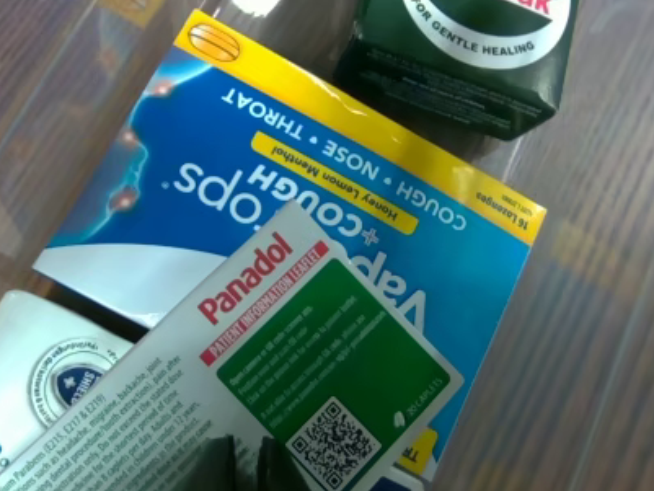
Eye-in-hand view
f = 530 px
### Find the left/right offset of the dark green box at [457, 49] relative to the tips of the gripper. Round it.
6 cm right.

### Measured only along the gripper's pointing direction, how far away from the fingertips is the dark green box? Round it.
9 cm.

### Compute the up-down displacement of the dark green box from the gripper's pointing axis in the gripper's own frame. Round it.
6 cm up.

